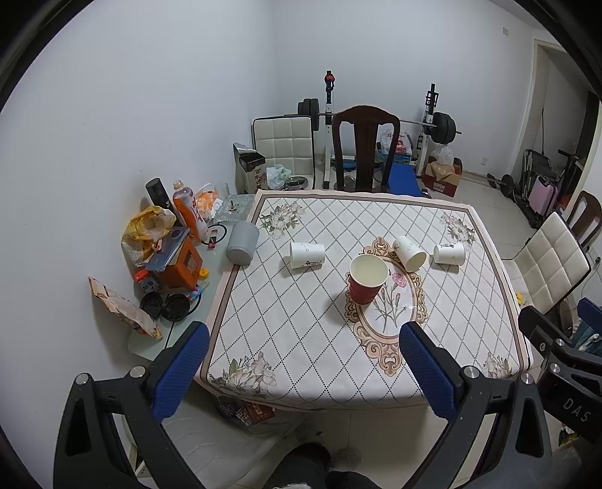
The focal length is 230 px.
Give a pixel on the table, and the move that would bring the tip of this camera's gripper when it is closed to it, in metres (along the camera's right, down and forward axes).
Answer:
(301, 331), offset (-0.002, 0.147, 0.397)

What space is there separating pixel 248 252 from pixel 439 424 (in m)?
1.265

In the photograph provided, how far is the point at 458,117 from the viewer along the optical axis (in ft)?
5.917

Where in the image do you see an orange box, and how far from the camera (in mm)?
[180, 263], 558 mm

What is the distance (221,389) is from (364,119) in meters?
1.471

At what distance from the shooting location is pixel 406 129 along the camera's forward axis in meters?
2.111

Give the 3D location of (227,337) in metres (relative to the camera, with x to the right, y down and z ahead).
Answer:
(-0.184, 0.203, 0.525)

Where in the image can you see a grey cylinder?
(242, 246)

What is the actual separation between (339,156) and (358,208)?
710 millimetres

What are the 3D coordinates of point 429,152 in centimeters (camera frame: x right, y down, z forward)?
(137.4, -111.2, 204.2)

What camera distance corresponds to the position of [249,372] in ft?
1.523

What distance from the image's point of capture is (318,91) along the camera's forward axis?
1.899 metres

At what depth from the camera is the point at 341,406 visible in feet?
1.416

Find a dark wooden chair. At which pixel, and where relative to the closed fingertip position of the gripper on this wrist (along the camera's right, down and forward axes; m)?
[365, 147], offset (0.394, -0.711, 1.170)

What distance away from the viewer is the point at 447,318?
0.508 meters

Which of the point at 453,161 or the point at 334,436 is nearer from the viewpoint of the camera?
the point at 334,436

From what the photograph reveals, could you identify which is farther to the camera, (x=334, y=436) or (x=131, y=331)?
(x=334, y=436)

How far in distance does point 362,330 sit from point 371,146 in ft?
3.928

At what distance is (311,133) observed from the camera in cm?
140.1

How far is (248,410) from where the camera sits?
633 mm

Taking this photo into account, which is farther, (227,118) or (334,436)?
(227,118)

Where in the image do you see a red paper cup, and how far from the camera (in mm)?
(367, 280), 496 mm
